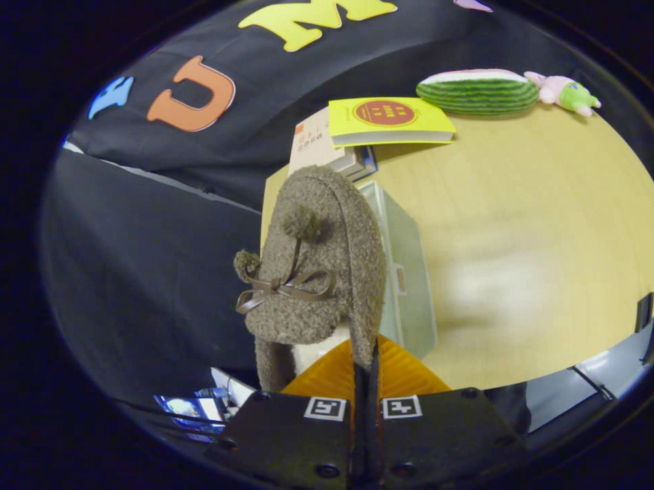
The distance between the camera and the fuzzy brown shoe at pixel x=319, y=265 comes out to 127 millimetres.
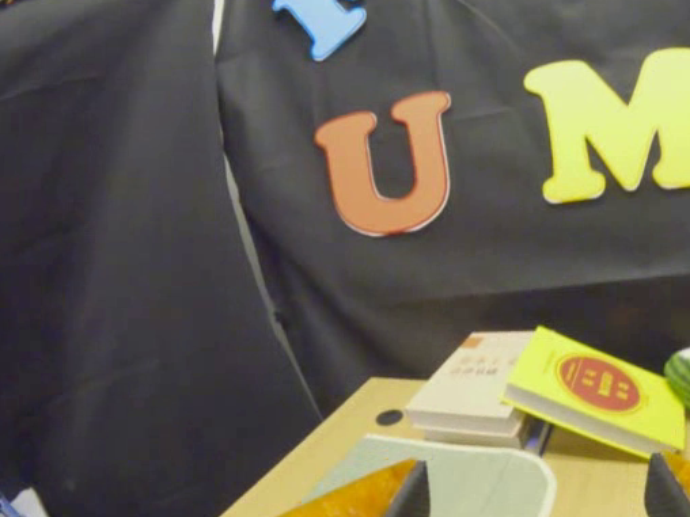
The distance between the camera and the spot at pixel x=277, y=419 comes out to 1124 millimetres.
